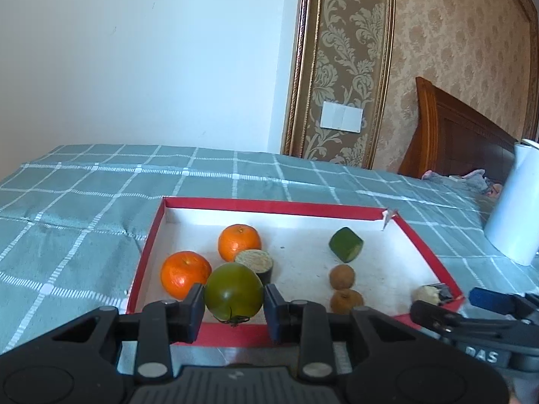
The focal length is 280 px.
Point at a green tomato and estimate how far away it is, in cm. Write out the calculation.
Pixel: (234, 297)
Endpoints: (233, 322), (235, 263)
Apparent span = √((235 - 233)² + (322 - 263)²) = 59 px
Physical span ≈ 3.2 cm
Depth = focal length · physical span / apparent span = 280 · 3.2 / 59 = 15.2 cm
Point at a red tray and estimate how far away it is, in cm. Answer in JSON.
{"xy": [281, 205], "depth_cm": 35.3}
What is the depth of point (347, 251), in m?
0.295
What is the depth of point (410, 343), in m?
0.063
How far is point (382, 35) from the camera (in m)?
0.748
